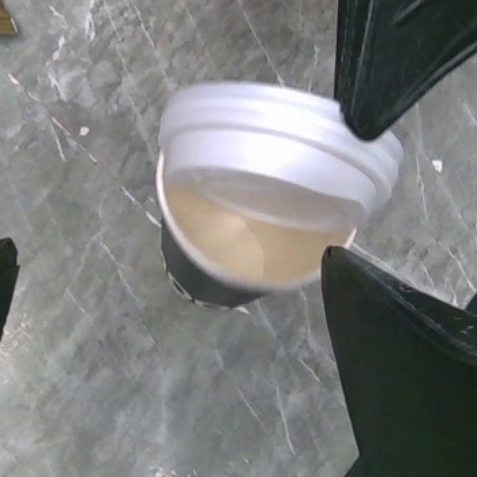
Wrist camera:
How far back from the lens is the white lid at pixel (269,151)? Use metres.
Answer:
0.164 metres
Measure longest side of the white lid at pixel (269,151). Use metres.
Answer:
0.083 metres
